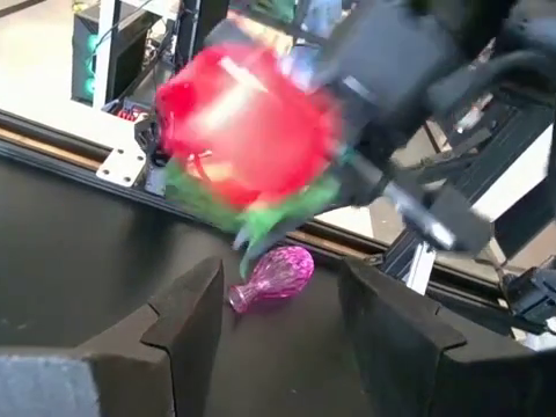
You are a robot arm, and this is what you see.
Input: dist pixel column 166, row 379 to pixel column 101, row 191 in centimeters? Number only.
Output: 49.8
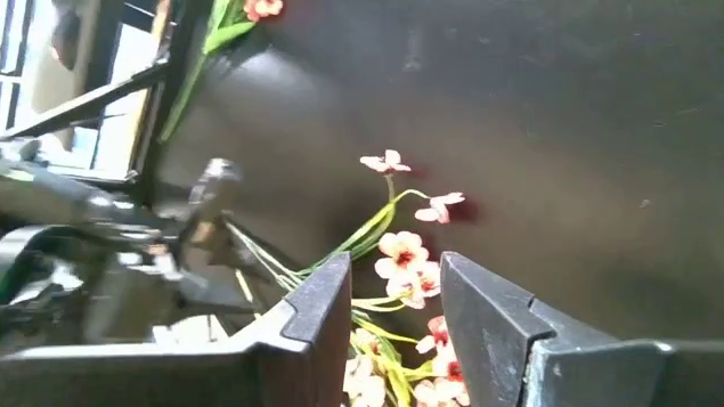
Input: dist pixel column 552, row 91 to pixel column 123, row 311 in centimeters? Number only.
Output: 29.8
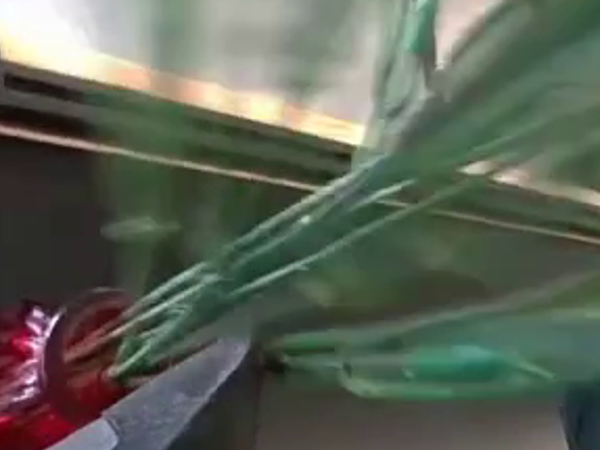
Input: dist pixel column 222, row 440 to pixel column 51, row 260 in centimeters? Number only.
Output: 21.3
